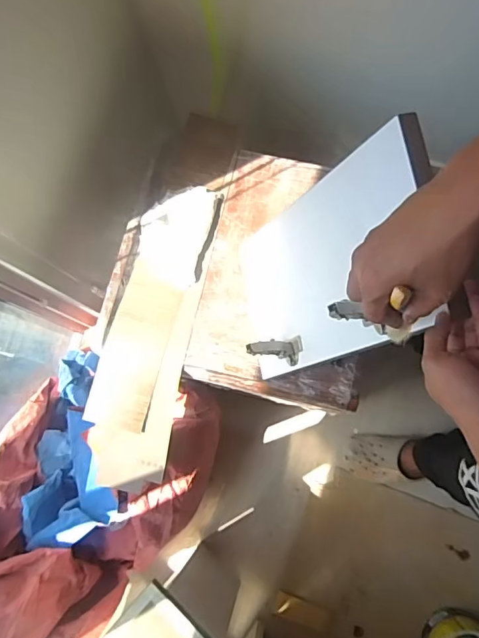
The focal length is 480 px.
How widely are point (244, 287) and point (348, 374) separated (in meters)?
0.23

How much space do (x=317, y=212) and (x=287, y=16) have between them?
45.1cm

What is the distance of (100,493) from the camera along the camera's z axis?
0.94 meters

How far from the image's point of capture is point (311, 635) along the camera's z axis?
1.19 m

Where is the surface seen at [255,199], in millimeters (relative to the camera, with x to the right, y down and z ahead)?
(32, -222, 882)

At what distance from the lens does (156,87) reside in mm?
1135

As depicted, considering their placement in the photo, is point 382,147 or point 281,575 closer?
point 382,147

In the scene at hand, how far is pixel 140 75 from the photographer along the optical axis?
3.645ft

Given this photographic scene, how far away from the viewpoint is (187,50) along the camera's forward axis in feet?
3.61

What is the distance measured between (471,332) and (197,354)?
480mm

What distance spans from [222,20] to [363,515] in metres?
1.17

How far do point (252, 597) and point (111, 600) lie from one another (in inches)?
15.36

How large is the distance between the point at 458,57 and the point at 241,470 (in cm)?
108.2

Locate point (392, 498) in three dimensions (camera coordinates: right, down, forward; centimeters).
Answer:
(40.1, 46.6, 125.1)

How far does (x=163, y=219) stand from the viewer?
0.87 m

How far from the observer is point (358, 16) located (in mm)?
845

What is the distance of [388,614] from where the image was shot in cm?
119.8

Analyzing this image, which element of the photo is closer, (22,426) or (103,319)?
(103,319)

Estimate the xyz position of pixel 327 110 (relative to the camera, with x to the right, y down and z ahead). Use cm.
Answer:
(19.1, -44.9, 101.4)

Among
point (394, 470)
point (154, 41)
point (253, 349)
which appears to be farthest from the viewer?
point (394, 470)

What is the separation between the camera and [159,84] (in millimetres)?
1132

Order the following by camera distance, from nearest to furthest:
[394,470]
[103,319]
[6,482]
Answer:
[103,319] < [6,482] < [394,470]

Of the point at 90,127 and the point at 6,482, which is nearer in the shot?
the point at 6,482
